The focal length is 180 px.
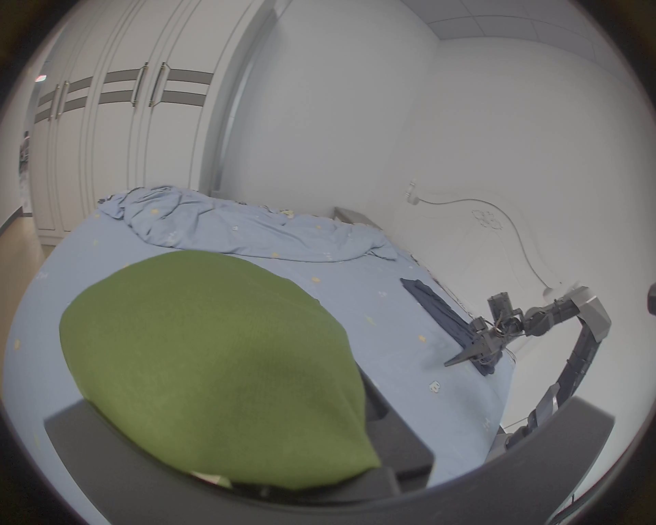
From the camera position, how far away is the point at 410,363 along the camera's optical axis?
1.497ft

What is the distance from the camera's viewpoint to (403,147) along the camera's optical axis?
150.4cm

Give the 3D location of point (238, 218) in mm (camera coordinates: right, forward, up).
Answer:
(-374, 680, 186)

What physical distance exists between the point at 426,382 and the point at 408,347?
5.10 inches

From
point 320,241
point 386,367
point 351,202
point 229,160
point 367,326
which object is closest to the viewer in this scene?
point 386,367

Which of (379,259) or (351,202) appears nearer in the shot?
(379,259)

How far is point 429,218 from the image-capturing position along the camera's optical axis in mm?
1241

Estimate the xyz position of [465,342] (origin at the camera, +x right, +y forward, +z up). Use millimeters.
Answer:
(609, 614, -353)

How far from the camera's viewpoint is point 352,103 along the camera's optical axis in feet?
4.05

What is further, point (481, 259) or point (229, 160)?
point (229, 160)

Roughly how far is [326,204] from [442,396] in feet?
5.80

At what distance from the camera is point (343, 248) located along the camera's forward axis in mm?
870

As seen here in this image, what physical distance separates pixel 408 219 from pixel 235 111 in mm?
1634

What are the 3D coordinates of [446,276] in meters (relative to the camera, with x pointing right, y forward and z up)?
(0.843, 1.099, -0.101)

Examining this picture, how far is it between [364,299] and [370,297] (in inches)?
1.81

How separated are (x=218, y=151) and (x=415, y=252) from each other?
69.74 inches

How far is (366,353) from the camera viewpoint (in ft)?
1.45

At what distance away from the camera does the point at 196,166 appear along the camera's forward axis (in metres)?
0.75

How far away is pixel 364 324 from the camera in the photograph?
540 mm

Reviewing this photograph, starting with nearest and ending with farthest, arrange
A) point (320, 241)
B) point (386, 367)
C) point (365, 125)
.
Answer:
point (386, 367) < point (320, 241) < point (365, 125)

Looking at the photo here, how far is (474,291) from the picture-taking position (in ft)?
3.02

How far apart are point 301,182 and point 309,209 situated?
0.29 m

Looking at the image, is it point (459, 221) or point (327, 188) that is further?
point (327, 188)
